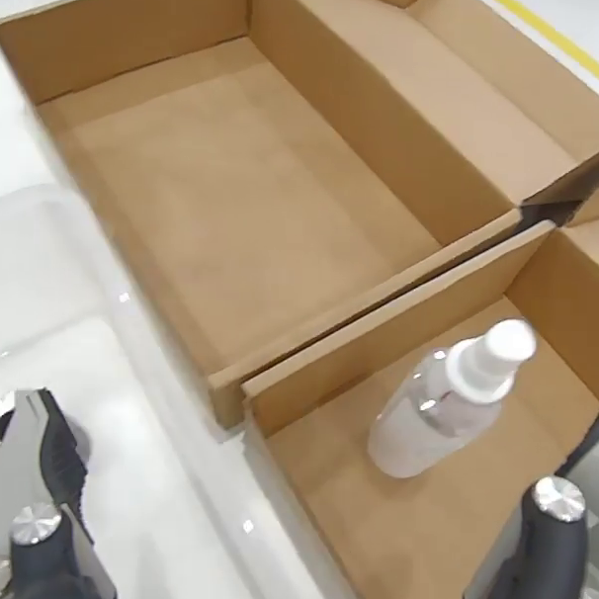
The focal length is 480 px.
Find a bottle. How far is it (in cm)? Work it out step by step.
Pixel: (455, 390)
Edges: (419, 362), (485, 428)
Apparent span = √((485 - 419)² + (428 - 362)²) = 93 px
Physical span ≈ 3.7 cm
Distance from the camera = focal length × physical span / apparent span = 480 × 3.7 / 93 = 19.1 cm
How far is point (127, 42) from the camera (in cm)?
37.0
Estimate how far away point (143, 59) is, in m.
0.388
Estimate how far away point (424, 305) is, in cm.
25.4
